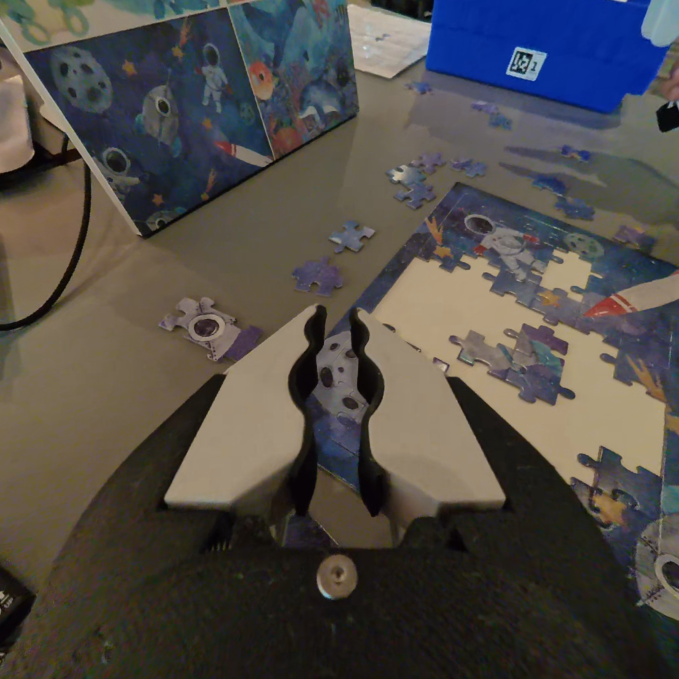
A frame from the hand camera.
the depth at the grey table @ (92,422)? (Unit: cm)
18.1cm

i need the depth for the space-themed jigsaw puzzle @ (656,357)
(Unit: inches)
9.1in

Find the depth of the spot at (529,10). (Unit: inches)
16.4in

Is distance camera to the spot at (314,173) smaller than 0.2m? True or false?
false

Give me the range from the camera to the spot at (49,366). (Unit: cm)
19.8cm

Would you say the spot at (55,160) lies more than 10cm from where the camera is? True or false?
true

